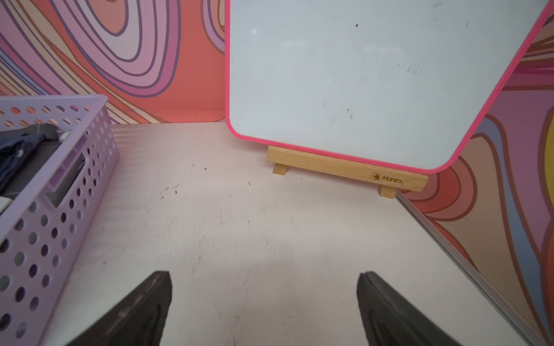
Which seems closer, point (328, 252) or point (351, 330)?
point (351, 330)

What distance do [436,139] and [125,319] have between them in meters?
0.30

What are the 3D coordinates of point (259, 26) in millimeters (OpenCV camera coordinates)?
(-10, -143, 203)

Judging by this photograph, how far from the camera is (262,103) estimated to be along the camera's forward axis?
0.24 metres

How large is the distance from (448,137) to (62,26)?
1.854ft

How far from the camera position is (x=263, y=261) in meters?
0.19

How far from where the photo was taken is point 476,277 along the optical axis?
0.21 m

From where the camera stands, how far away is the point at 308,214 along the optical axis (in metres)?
0.24

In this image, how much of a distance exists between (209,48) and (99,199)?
0.972 feet

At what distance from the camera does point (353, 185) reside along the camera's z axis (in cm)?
29.1

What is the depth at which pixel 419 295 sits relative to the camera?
0.608 ft

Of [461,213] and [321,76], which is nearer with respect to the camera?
[321,76]

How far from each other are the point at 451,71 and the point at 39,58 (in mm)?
579

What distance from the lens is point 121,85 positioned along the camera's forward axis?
0.36 m

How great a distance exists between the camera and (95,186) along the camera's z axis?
0.22 meters

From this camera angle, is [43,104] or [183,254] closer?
[183,254]

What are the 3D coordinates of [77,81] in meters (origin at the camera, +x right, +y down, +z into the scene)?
(-0.344, -0.153, 0.347)

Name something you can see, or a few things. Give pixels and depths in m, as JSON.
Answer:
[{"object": "wooden stand", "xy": [345, 169], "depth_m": 0.253}, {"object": "pink-edged whiteboard", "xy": [359, 75], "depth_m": 0.205}]
